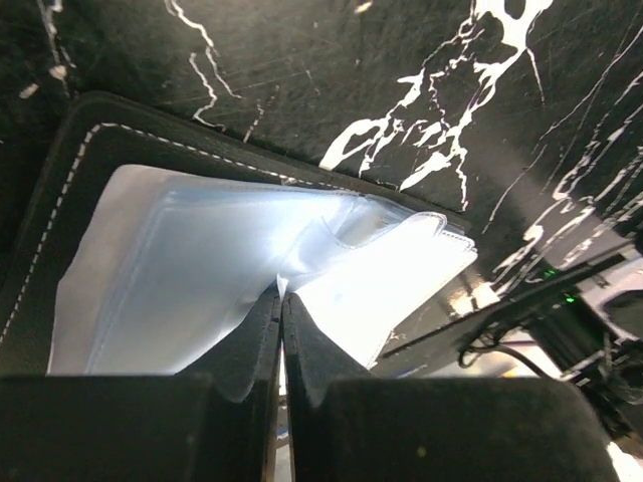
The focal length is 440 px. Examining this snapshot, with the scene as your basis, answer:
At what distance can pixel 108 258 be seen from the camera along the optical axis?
0.283ft

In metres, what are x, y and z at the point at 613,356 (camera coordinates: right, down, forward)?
(0.255, 0.102, 0.397)

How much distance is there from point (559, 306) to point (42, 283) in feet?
1.47

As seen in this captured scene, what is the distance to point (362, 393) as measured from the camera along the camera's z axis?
0.107 ft

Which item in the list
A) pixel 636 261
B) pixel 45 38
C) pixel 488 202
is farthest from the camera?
pixel 636 261

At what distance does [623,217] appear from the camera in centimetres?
33.7

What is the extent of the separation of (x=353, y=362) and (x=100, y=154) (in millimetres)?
60

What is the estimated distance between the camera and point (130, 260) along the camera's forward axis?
88mm

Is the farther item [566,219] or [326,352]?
[566,219]

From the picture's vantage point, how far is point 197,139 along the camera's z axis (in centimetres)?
8.4

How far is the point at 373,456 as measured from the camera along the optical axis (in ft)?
0.10

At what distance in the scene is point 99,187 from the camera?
0.08 meters

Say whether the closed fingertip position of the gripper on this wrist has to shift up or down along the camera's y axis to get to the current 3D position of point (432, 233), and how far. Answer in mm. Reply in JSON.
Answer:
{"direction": "up", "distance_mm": 22}

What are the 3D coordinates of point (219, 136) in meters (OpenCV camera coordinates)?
(-0.021, -0.021, 0.088)

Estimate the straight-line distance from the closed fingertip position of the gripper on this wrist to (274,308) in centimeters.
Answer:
2.8

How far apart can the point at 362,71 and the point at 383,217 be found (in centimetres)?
5.4

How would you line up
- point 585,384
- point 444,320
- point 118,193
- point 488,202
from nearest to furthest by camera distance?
point 118,193 → point 488,202 → point 444,320 → point 585,384

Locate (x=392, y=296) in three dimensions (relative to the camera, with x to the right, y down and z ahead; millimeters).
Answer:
(28, 23, 179)

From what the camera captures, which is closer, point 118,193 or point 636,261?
point 118,193

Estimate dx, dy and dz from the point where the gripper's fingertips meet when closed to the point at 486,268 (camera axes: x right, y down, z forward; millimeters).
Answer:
(112, -3, 116)

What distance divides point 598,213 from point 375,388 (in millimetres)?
315

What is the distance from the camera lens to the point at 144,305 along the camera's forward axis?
0.10m

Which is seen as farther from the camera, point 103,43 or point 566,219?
point 566,219

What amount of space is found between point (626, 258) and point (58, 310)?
52.8cm

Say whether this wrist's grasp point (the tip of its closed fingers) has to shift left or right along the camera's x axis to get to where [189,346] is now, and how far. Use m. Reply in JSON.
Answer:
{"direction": "left", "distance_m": 0.023}

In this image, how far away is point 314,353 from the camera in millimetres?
88
